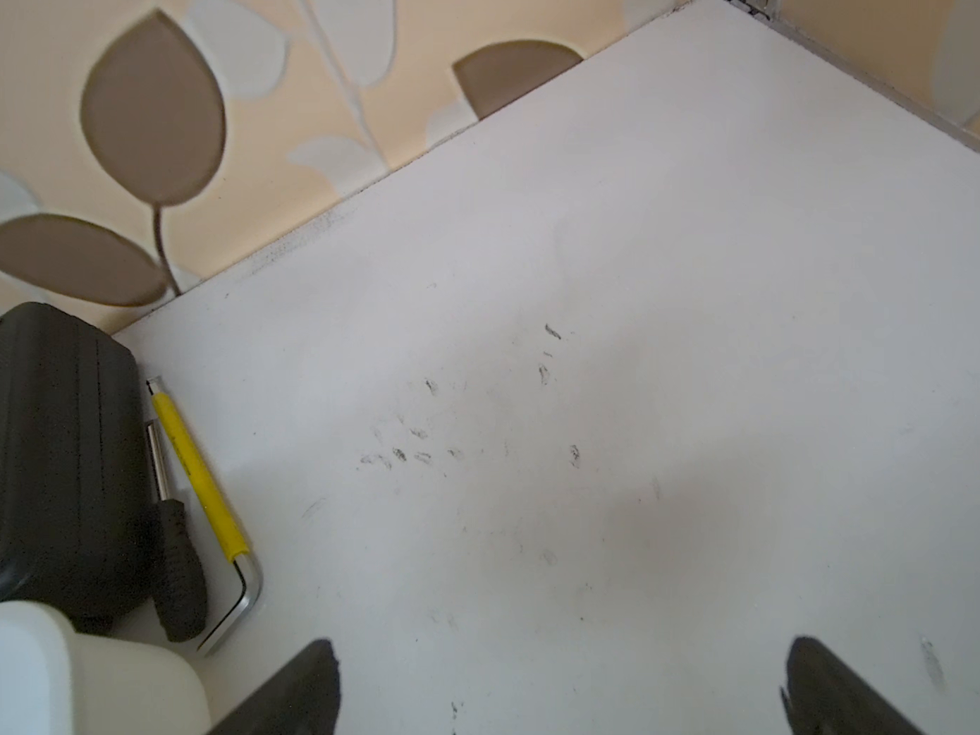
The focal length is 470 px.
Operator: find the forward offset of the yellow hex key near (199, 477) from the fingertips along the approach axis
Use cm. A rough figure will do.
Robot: around 15 cm
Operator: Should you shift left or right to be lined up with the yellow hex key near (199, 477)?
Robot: left
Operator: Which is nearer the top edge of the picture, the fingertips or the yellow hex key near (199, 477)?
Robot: the yellow hex key near (199, 477)
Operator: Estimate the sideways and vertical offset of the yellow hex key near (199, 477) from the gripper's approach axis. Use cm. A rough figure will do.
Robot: left 20 cm, down 6 cm
